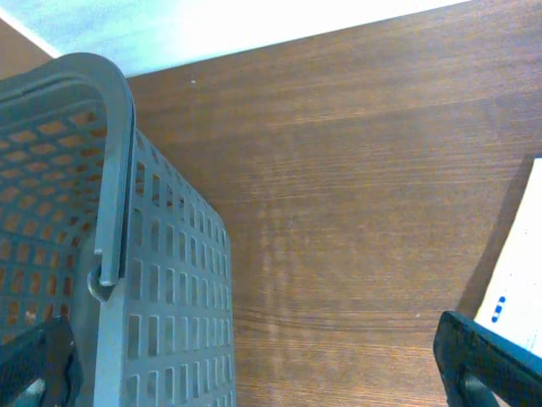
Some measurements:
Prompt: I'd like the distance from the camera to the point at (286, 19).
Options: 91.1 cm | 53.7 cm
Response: 53.7 cm

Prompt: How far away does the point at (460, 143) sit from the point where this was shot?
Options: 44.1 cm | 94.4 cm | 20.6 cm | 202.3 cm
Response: 44.1 cm

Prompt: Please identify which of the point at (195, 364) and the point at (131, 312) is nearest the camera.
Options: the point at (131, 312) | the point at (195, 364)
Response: the point at (131, 312)

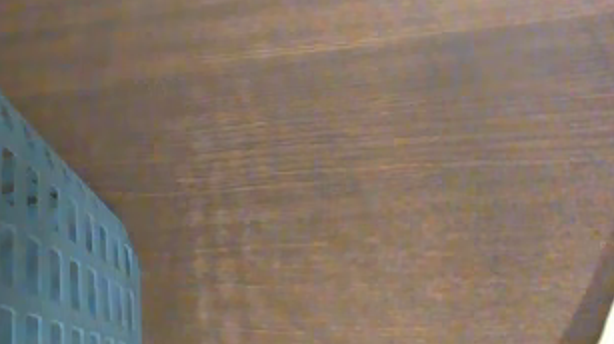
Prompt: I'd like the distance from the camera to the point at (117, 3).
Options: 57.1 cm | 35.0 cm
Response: 57.1 cm

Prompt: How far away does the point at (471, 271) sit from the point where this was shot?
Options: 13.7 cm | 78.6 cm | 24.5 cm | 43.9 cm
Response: 43.9 cm

